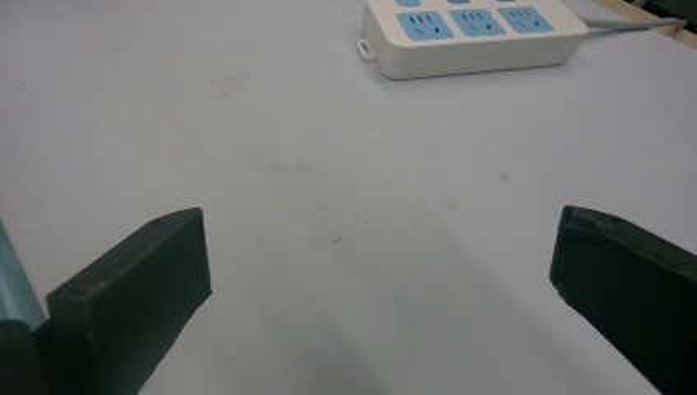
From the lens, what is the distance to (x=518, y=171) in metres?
0.224

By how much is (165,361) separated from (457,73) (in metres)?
0.256

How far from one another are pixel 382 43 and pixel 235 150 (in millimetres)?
126

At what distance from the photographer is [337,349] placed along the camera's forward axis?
156 mm

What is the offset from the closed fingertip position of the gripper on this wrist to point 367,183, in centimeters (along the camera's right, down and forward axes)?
(0.2, -1.4, 9.4)

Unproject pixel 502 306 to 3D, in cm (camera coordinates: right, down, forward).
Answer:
(7.5, 5.4, 17.4)

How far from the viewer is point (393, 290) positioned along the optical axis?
173 millimetres

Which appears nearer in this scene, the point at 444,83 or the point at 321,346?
the point at 321,346

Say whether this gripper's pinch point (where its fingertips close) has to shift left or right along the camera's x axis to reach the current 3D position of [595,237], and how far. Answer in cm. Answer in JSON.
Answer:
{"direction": "right", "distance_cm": 4.5}

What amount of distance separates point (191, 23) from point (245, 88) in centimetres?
8.7

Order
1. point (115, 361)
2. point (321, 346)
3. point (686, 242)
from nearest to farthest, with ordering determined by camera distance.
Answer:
point (115, 361)
point (321, 346)
point (686, 242)

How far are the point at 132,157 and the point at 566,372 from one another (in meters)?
0.246

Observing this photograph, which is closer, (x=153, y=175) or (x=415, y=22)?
(x=153, y=175)

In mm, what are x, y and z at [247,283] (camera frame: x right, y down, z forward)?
(-47, 41, 168)

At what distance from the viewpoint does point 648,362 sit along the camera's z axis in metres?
0.070

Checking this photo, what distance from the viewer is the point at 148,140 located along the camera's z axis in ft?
0.684

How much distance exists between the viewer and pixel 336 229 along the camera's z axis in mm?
188

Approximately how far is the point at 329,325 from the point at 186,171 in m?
0.115

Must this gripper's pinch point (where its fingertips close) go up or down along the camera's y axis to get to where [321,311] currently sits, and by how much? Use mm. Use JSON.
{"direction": "down", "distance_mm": 46}

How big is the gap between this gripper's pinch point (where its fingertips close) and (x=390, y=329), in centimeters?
7.4

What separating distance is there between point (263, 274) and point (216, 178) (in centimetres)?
6.4

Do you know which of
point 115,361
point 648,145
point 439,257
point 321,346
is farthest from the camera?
point 648,145

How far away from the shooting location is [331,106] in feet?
0.786

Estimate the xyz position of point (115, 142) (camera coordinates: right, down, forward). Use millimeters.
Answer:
(-134, -32, 205)

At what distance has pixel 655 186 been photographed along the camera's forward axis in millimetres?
229

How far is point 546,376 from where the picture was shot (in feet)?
0.519

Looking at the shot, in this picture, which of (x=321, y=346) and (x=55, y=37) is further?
(x=55, y=37)
